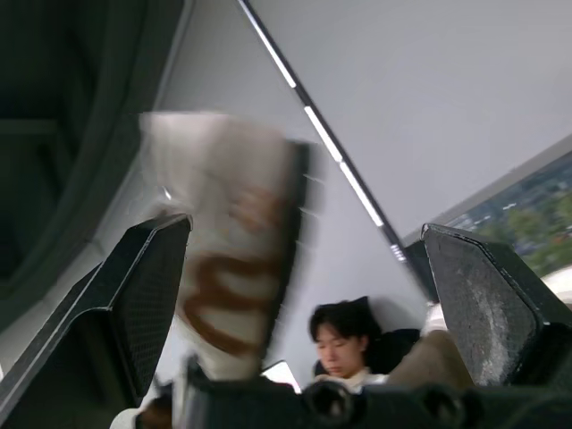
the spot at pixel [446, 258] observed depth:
3.6 inches.
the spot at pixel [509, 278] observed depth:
2.7 inches.
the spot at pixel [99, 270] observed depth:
2.7 inches.
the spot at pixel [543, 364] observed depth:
2.5 inches.
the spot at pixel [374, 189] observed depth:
42.4 inches.
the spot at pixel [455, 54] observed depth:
34.3 inches.
